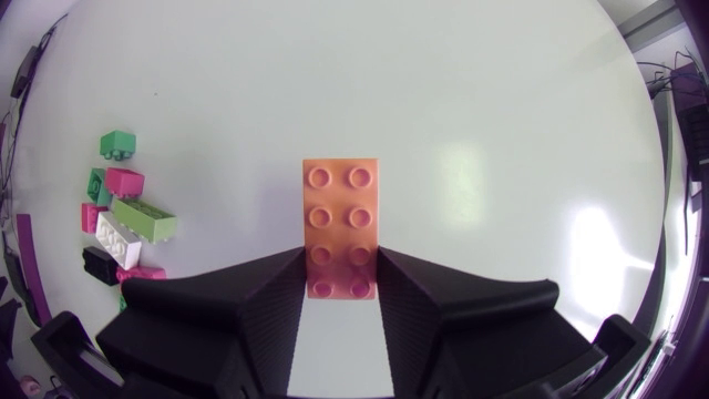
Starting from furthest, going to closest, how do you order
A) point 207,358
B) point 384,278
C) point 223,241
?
point 223,241
point 384,278
point 207,358

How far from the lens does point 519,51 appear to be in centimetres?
19.2

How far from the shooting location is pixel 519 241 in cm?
18.7

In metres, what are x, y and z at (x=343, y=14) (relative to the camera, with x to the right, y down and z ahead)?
(-0.001, -0.158, 0.193)

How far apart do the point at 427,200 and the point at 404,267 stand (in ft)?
0.41

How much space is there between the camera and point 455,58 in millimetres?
192

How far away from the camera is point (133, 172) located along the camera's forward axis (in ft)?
0.60

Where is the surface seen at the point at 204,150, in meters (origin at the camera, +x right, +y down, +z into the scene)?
(-0.120, -0.031, 0.191)

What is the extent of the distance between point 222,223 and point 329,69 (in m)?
0.15

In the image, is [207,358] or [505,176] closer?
[207,358]

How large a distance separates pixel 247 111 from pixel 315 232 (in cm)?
13.6

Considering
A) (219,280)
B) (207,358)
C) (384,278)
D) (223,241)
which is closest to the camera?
(207,358)

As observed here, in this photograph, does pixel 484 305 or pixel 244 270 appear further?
pixel 244 270

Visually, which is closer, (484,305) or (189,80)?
(484,305)

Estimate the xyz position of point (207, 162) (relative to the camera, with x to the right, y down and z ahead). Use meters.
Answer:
(-0.116, -0.020, 0.190)

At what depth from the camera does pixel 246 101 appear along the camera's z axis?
0.629 ft

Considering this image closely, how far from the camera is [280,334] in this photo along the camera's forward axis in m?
0.07

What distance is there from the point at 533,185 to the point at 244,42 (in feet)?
0.98

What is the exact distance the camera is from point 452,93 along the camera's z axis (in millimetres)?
191

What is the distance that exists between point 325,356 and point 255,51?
0.909ft

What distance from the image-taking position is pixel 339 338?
7.30 inches

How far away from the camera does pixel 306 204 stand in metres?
0.11

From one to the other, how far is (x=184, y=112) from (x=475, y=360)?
10.02 inches
